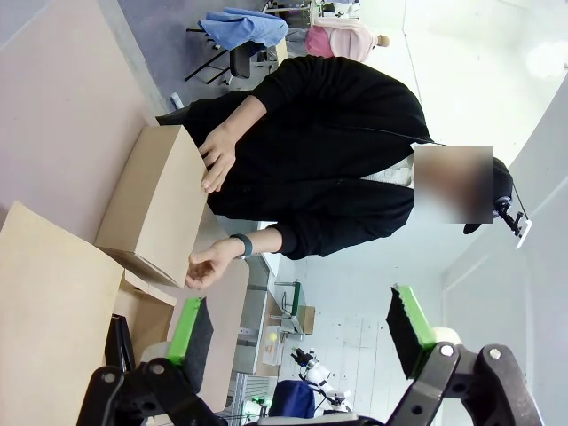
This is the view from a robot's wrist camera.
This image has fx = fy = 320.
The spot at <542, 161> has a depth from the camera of 210.7 cm.
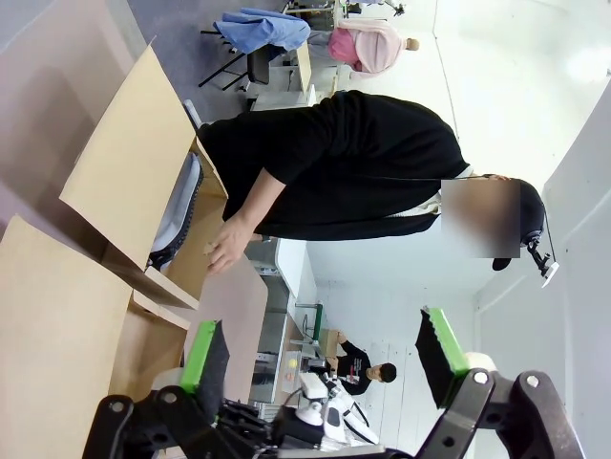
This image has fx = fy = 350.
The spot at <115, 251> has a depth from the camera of 44.4 cm.
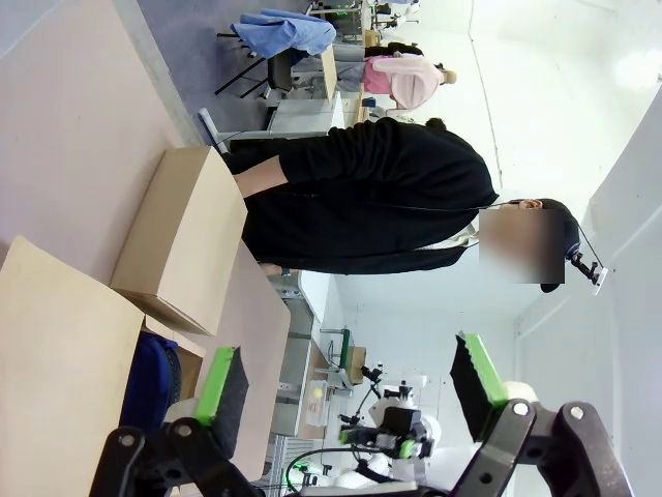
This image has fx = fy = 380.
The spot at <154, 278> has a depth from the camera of 43.1 cm.
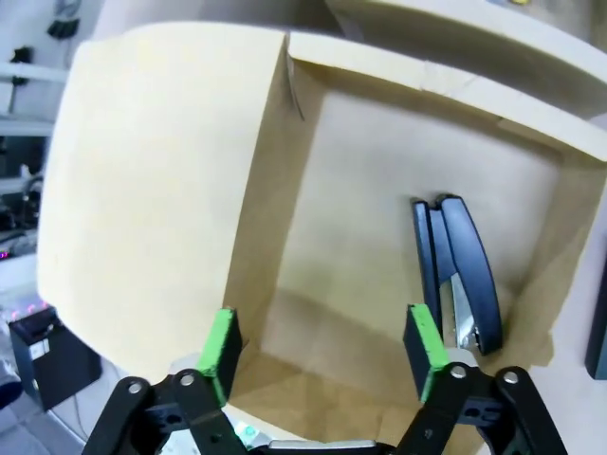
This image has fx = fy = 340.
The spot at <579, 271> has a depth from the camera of 20.2 cm.
